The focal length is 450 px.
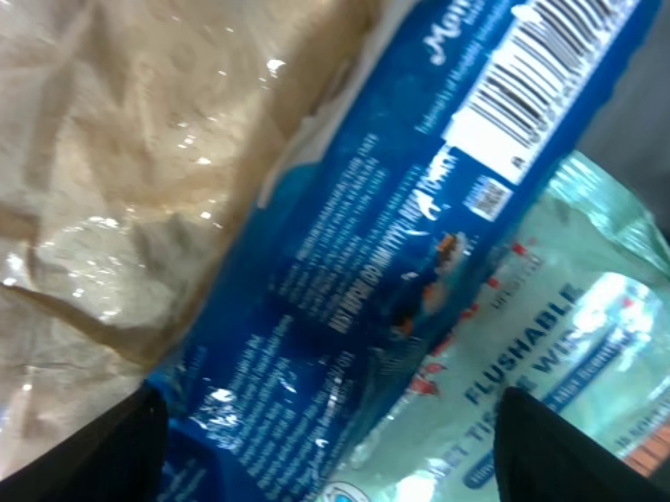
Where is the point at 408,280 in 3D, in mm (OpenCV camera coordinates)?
(13, 5, 82)

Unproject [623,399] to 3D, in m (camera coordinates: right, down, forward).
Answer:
(0.061, 0.031, 0.096)

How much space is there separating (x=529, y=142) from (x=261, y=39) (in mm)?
58

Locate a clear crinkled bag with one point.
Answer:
[85, 154]

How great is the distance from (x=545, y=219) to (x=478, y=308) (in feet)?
0.08

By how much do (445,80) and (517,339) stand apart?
0.05 meters

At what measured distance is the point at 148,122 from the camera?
0.310ft

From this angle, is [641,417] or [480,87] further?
[641,417]

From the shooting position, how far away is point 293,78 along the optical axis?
98 millimetres

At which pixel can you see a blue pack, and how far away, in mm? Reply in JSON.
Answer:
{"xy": [337, 279], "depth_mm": 81}

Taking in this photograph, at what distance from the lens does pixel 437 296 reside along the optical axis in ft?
0.28

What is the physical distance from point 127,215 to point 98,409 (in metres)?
0.05

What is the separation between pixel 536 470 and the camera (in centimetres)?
7.0

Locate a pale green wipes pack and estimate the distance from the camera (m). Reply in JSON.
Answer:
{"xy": [574, 347], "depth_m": 0.094}

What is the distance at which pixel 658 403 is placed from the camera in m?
0.10

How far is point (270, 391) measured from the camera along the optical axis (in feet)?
0.29

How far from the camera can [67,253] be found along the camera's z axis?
0.10 metres

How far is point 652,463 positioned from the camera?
11.1 cm

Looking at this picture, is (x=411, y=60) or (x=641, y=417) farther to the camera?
(x=641, y=417)
